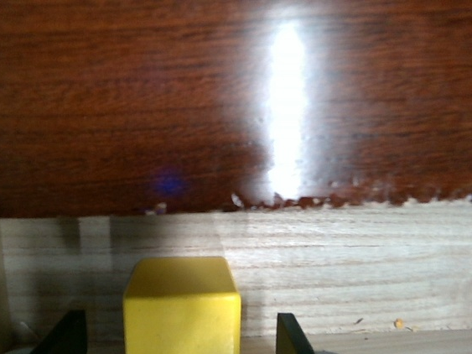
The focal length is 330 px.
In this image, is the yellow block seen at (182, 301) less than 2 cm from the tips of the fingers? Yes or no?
No
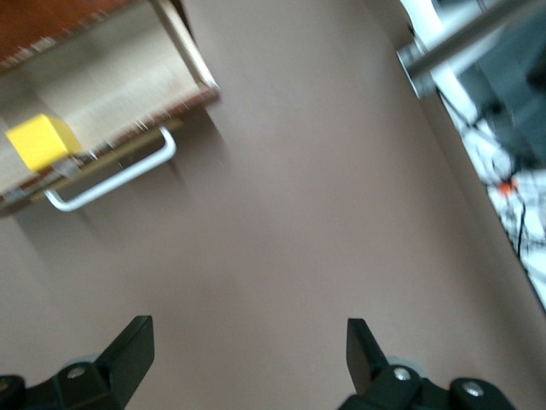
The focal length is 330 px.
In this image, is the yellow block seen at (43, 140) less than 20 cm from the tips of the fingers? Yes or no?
No
